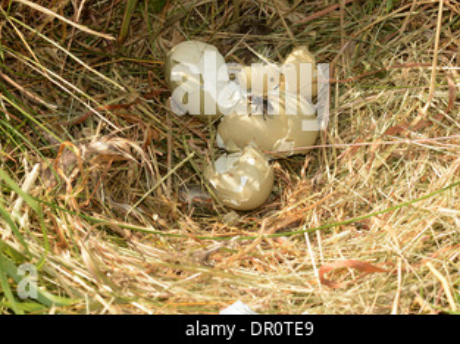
Lengthwise, the cracked eggshell at pixel <271, 125> comes in at around 0.06 m.
The cracked eggshell at pixel <271, 125> sits 0.58 m from the camera.
